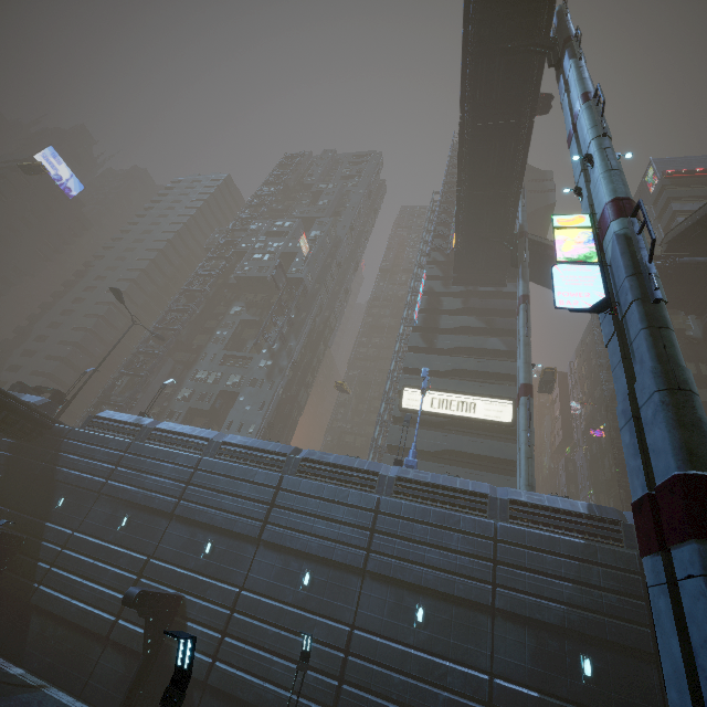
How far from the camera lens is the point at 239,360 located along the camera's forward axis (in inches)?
1921

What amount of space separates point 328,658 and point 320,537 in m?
4.93

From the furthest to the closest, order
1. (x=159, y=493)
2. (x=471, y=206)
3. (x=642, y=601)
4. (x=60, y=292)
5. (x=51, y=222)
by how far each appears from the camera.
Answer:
(x=51, y=222) → (x=60, y=292) → (x=471, y=206) → (x=159, y=493) → (x=642, y=601)

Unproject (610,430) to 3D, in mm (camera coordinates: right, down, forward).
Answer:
(28767, 8599, 39594)

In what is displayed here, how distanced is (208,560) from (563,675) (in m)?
17.2

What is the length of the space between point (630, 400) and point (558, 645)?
12.7 meters

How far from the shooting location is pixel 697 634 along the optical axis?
18.1ft

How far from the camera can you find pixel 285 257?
57.0 meters

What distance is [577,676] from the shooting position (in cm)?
1402

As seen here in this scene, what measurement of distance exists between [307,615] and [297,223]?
56100 millimetres

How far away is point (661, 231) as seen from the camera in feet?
145

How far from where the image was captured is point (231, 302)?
55500 millimetres

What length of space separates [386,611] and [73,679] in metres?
15.6

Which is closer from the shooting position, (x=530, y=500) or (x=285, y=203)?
(x=530, y=500)

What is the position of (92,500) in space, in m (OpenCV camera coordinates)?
(-16.91, 9.54, 22.88)

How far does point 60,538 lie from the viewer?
21.5 meters

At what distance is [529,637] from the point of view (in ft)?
49.1

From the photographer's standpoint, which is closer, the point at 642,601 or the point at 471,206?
the point at 642,601

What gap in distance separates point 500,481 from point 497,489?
11.3 m

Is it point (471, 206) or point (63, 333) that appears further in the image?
point (63, 333)

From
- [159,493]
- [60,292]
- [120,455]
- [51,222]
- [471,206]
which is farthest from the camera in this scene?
[51,222]

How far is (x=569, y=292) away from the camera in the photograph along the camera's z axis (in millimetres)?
10273

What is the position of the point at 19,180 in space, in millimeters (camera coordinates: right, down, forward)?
(-68831, -35610, 72812)
